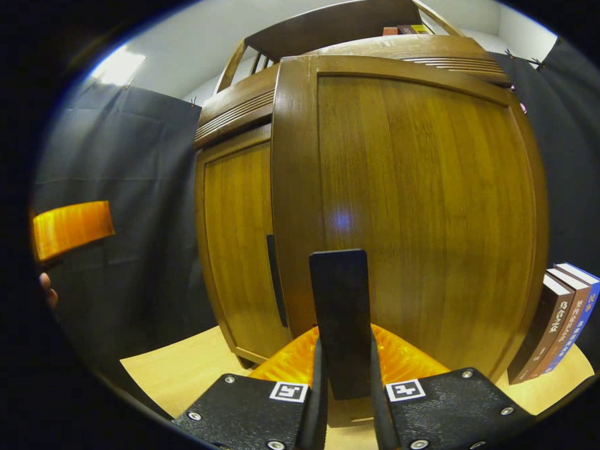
the surface at (x=334, y=188) camera range	155 millimeters
camera depth of the surface at (x=344, y=105)	148 millimeters
the surface at (x=259, y=173) depth from viewpoint	318 millimeters
viewer distance to the surface at (x=277, y=101)	165 millimeters
